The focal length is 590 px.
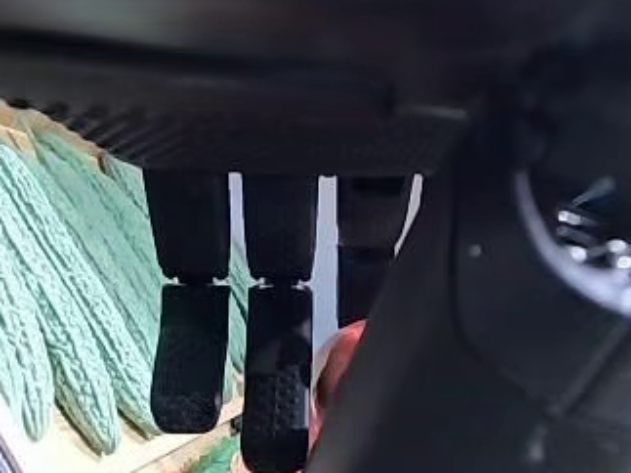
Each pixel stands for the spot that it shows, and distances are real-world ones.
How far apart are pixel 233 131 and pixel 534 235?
0.124 ft

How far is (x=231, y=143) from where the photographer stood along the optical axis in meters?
0.078

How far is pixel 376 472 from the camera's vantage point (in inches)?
2.59

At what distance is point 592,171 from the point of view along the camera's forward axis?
55 mm

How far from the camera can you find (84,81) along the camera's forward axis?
0.059m

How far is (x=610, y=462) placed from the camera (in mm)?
56

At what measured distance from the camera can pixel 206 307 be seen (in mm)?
150

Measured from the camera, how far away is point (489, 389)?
5.6cm

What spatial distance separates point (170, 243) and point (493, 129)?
104 millimetres

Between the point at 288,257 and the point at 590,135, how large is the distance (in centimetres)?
10.4

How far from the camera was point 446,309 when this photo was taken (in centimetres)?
5.7

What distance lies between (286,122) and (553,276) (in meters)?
0.032

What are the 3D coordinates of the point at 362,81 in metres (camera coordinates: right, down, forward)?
(0.004, -0.013, 0.055)

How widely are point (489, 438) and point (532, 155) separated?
0.028m

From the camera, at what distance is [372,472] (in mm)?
66

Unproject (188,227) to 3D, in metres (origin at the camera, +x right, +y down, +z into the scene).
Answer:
(-0.030, -0.002, 0.144)

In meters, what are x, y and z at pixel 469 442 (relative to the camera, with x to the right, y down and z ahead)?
(0.016, 0.021, 0.058)
